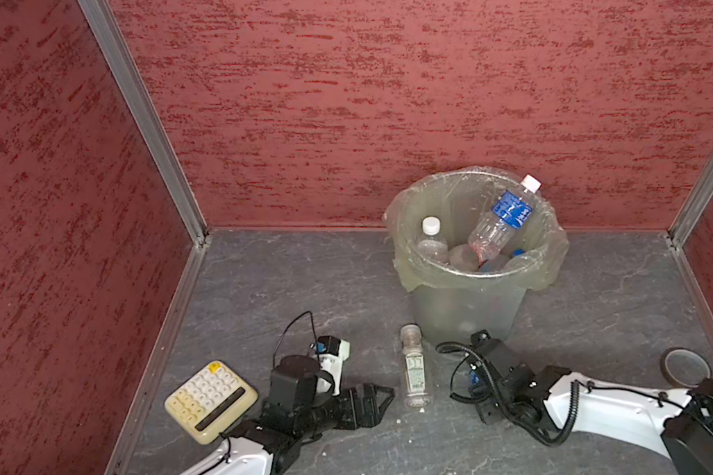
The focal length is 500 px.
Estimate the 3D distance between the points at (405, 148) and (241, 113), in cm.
34.1
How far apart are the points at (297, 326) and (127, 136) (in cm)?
50.0
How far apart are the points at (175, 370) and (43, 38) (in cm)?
60.7
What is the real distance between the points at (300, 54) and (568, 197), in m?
0.670
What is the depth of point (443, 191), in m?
0.950
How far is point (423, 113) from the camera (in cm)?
100.9
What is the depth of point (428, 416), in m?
0.937
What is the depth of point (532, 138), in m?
1.058
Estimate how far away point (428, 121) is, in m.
1.021
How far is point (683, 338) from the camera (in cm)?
105.4
